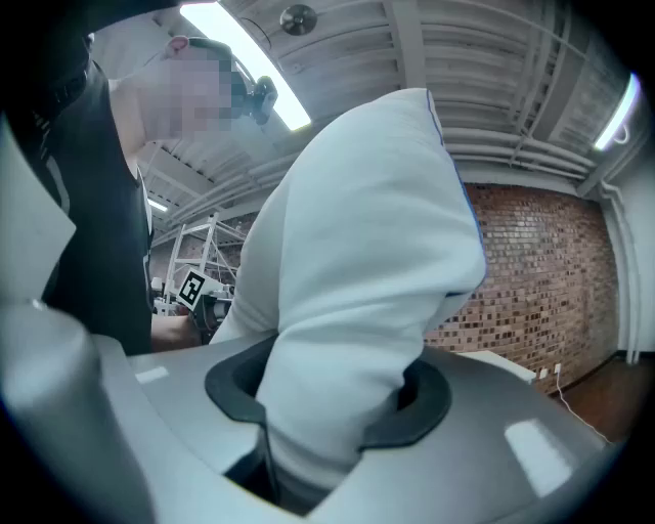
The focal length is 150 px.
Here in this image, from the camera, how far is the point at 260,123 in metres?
1.31

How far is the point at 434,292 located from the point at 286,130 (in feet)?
6.81

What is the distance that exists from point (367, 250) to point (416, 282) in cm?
2.6

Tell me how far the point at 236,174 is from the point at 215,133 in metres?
0.73

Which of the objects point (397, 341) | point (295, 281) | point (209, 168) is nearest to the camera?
point (397, 341)

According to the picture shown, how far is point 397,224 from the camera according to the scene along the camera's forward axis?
66 mm

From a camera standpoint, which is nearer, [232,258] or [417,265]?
[417,265]

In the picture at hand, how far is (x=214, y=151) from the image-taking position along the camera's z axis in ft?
5.25

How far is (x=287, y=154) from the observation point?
175.7 centimetres

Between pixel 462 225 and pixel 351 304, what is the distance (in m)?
0.07

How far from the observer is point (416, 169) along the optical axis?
68 millimetres

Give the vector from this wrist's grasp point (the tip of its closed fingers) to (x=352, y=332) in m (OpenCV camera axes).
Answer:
(0.017, -0.021, -0.044)

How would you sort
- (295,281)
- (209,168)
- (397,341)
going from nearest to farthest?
(397,341), (295,281), (209,168)

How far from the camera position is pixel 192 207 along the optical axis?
2226 millimetres

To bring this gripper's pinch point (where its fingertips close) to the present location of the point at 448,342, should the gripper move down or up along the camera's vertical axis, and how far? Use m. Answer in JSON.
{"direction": "down", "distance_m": 0.570}

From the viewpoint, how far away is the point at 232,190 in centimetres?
190.0

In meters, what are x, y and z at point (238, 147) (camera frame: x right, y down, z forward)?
(-1.149, -1.409, 1.573)

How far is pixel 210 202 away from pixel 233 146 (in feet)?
3.44

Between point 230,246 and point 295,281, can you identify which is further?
point 230,246

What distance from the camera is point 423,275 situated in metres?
0.06

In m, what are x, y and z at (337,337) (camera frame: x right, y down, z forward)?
(0.004, 0.034, 0.063)

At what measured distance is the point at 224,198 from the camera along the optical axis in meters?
2.06

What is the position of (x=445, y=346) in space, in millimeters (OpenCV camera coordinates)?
(867, 659, 896)

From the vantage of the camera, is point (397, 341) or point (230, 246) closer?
point (397, 341)

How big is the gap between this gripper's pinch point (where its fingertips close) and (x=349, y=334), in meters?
0.05

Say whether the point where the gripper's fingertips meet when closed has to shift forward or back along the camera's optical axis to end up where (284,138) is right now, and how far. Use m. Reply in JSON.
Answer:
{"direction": "forward", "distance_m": 1.431}

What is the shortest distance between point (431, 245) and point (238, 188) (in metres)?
2.40
